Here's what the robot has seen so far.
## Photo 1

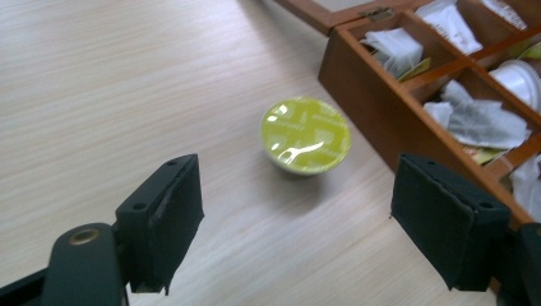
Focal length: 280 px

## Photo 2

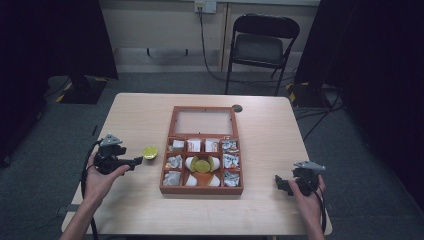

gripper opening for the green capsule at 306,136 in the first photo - 5.1 cm
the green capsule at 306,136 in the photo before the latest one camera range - 15.9 cm
